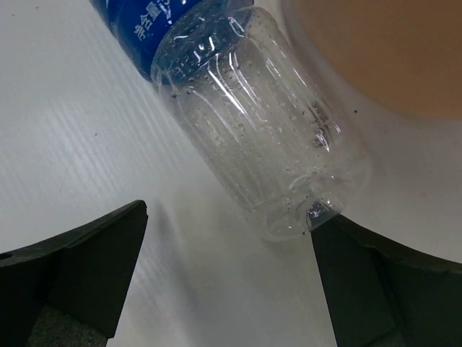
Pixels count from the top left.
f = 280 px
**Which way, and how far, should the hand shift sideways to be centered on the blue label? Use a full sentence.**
The lateral shift required before the jaws line up with the blue label is 3.4 centimetres to the left.

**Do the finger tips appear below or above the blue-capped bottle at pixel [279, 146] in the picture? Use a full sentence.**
In the picture, the finger tips are below the blue-capped bottle at pixel [279, 146].

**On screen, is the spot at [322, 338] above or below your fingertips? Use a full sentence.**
The spot at [322, 338] appears below the fingertips in the image.

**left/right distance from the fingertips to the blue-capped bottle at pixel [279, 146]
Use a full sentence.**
The left/right gap between the gripper fingers and the blue-capped bottle measures 3.0 centimetres to the right.

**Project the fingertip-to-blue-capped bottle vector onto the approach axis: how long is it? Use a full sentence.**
Along where the gripper points, the separation between its tips and the blue-capped bottle is 3.6 centimetres.

